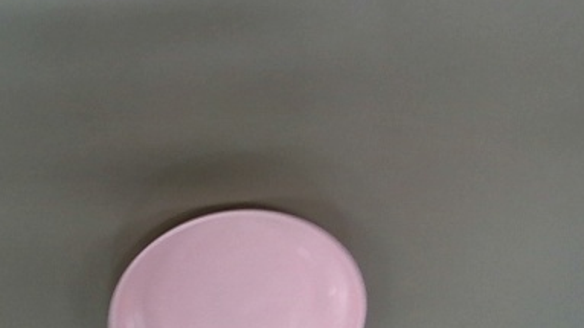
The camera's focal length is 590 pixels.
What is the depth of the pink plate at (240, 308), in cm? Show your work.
True size ≈ 19.7 cm
Edge pixels: (110, 315), (365, 315)
Size in pixels = 365 − 110 = 255 px
Depth = focal length × true size ÷ size in pixels = 590 × 19.7 ÷ 255 = 45.6 cm
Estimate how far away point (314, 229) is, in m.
0.428
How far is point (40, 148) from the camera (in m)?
0.406
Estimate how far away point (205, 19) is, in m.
0.383
